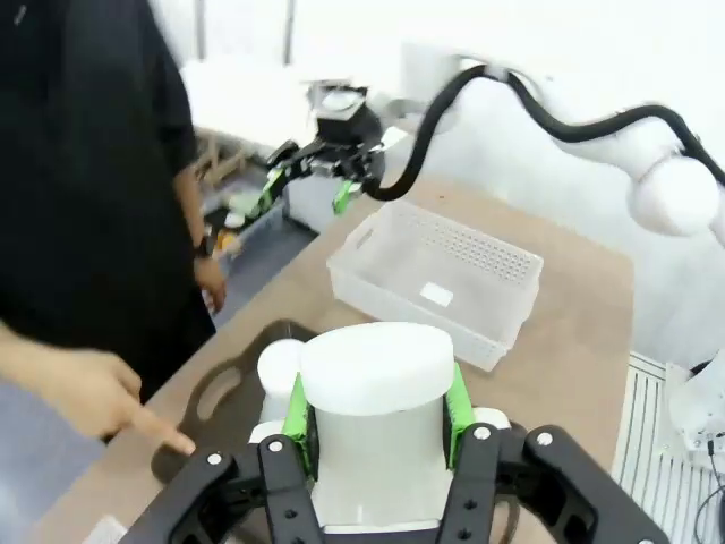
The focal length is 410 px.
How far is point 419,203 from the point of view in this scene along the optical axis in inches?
33.17

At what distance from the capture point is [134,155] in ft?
1.496

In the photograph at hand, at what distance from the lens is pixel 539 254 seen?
75.5 centimetres

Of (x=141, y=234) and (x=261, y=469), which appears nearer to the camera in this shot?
(x=261, y=469)

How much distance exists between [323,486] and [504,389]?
46.8cm

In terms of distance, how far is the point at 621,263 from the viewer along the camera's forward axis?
758 millimetres

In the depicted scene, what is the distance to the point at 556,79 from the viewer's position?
45.0cm

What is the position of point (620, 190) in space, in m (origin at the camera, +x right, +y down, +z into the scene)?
(0.872, -0.293, 1.178)

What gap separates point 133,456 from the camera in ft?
1.413

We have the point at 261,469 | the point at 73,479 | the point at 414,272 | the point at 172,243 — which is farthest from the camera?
the point at 73,479

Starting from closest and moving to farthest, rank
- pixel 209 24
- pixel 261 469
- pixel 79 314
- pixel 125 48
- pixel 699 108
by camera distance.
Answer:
pixel 261 469, pixel 125 48, pixel 79 314, pixel 699 108, pixel 209 24

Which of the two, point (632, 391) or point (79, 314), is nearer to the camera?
point (79, 314)

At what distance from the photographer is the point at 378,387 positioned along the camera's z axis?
0.380ft

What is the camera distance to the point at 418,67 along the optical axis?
507 millimetres

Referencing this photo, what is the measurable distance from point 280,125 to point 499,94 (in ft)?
2.392

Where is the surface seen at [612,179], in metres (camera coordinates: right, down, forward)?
(0.838, -0.328, 1.174)

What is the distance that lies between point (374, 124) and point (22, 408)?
5.626 ft

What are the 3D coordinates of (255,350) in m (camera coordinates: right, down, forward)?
(-0.148, 0.101, 0.548)

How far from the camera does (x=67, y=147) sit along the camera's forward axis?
1.182 feet

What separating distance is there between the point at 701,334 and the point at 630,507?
173.0 centimetres

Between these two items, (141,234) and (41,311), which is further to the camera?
(141,234)

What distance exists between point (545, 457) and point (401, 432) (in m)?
0.044

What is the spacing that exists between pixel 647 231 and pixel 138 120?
1.492m
